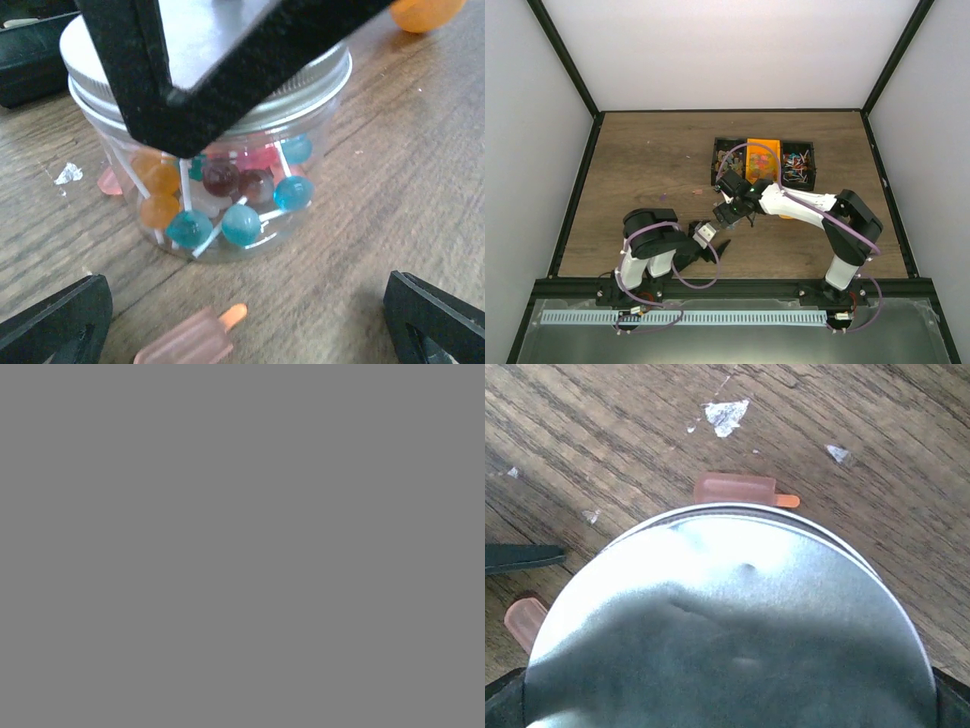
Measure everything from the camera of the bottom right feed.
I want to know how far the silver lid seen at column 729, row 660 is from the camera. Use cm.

About 7.8 cm.

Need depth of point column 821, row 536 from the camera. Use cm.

About 7.8 cm from the camera.

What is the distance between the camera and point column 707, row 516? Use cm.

7.8 cm from the camera.

